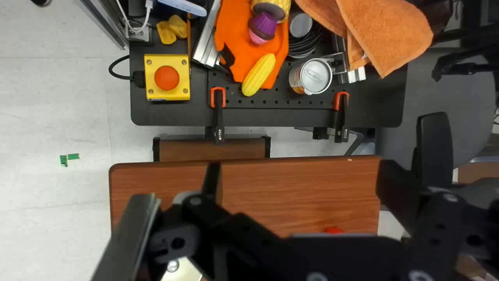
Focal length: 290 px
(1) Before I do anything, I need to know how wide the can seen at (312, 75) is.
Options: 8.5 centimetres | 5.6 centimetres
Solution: 8.5 centimetres
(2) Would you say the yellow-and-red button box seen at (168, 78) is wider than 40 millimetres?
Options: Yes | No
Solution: Yes
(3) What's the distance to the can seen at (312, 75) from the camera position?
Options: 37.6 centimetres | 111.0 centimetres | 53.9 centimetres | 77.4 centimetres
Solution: 53.9 centimetres
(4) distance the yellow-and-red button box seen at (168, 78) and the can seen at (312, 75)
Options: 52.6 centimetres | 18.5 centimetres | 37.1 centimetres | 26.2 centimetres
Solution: 26.2 centimetres
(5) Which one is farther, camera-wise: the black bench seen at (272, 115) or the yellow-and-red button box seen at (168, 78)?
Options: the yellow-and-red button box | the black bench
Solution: the black bench
